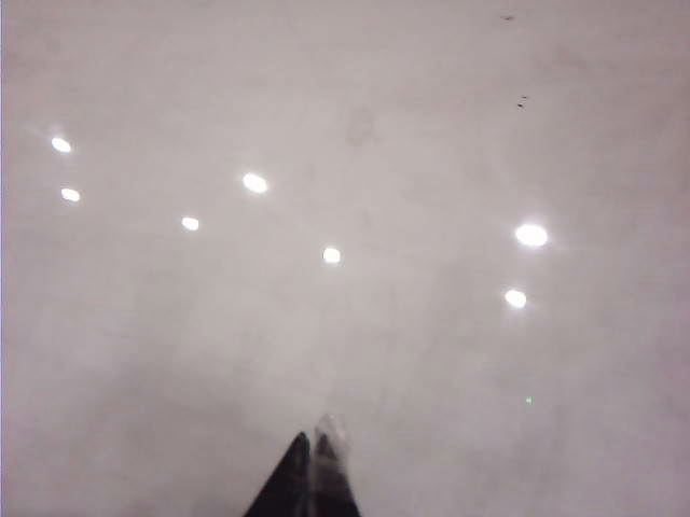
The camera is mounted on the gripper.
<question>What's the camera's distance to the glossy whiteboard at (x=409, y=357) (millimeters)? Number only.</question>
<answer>296</answer>
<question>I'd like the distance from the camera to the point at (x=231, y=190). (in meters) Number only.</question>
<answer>0.353</answer>
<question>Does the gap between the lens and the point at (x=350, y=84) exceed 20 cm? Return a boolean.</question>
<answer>true</answer>
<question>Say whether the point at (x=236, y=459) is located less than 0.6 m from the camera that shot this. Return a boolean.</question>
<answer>true</answer>
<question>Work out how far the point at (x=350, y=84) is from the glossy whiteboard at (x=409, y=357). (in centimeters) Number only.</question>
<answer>20.2</answer>
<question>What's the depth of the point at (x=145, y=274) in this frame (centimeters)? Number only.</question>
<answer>34.4</answer>
